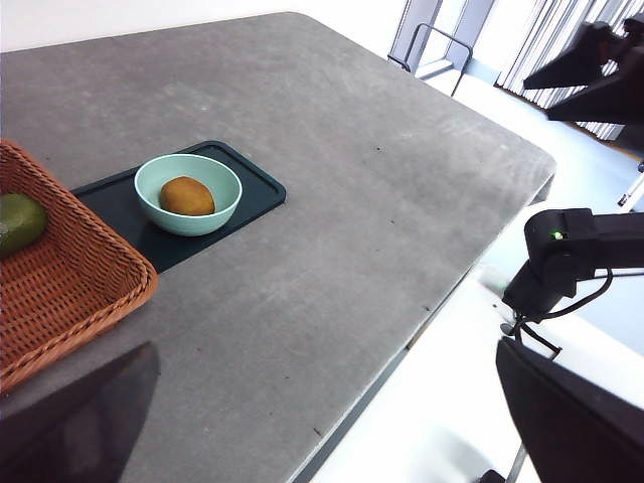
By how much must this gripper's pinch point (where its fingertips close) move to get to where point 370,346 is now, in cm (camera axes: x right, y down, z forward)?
(4.5, 8.8, 39.1)

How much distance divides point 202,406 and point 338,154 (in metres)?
0.494

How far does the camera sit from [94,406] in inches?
3.69

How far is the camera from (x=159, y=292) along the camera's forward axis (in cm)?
49.6

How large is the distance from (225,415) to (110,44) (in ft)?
2.447

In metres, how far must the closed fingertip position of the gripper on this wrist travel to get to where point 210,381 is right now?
0.351

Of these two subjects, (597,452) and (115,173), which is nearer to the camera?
(597,452)

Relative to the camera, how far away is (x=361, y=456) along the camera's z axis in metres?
0.423

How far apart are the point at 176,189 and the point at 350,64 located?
2.227 feet

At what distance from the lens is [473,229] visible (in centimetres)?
73.0

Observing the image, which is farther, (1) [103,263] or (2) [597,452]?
(1) [103,263]

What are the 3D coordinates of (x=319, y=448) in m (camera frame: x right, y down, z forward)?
(-0.009, 0.190, 0.422)

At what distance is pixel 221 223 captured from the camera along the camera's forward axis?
0.569 meters

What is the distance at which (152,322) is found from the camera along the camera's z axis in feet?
1.531

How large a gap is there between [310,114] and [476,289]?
453mm

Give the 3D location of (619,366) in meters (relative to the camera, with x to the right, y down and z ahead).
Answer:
(0.369, 0.159, 0.584)

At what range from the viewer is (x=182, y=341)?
0.460 m

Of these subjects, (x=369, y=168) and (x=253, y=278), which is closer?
(x=253, y=278)

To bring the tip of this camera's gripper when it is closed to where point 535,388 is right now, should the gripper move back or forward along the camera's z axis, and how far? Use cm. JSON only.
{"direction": "back", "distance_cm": 2.2}

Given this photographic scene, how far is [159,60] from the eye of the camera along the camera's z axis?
85.7 centimetres

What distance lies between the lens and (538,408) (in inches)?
3.96

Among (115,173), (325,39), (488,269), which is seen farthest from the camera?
(325,39)

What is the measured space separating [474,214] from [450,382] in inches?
13.50

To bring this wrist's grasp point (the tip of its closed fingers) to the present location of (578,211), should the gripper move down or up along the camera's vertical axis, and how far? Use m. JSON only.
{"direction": "up", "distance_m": 0.064}

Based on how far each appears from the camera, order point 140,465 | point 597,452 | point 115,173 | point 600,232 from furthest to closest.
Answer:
point 115,173 > point 600,232 > point 140,465 > point 597,452

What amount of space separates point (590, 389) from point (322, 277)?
485 millimetres

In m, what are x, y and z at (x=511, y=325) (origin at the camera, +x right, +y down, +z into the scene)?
(0.234, 0.107, 0.589)
